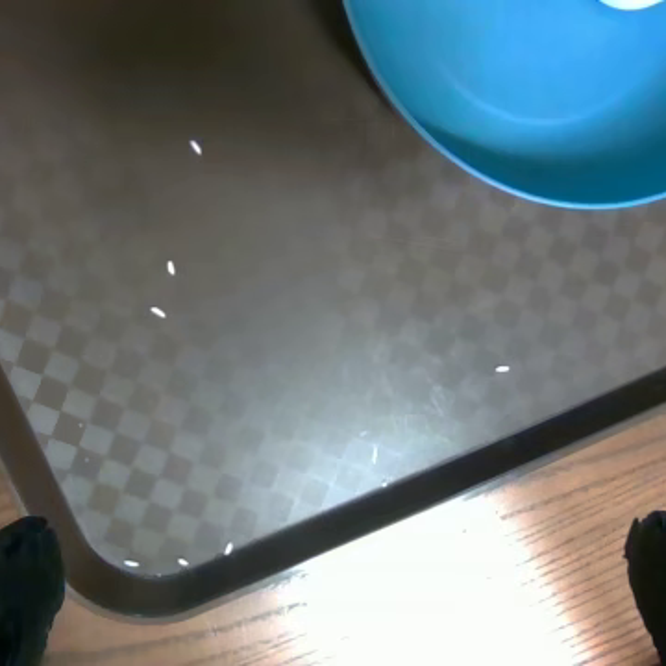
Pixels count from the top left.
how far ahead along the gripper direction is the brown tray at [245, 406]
16.1 centimeters

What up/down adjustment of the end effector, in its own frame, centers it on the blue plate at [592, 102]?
4.7 centimeters up

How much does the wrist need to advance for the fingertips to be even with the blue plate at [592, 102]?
22.5 centimeters

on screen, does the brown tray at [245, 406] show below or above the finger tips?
above

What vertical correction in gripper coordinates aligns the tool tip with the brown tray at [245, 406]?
7.8 centimeters down

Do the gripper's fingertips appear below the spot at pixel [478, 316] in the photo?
yes

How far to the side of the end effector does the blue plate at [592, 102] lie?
11.6 centimeters to the right

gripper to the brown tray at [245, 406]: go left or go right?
left

